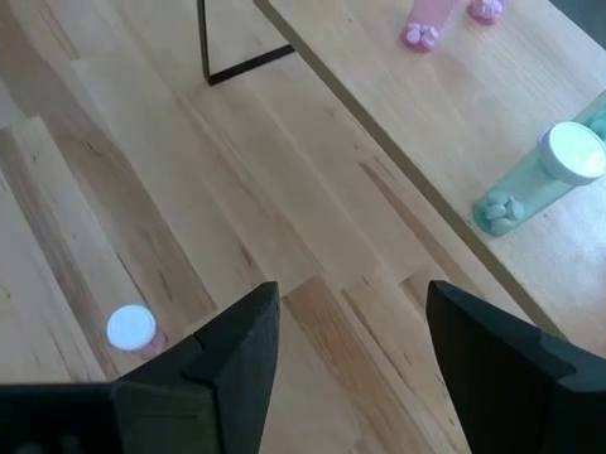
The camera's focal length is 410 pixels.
1. From the camera's view, does the white cap at pixel (572, 149) add to the count of things on the gripper's left side?
A: no
B: yes
A: no
2. Rotating the image by a half turn, which half holds the white cap at pixel (572, 149), left or right?
A: left
B: right
A: left
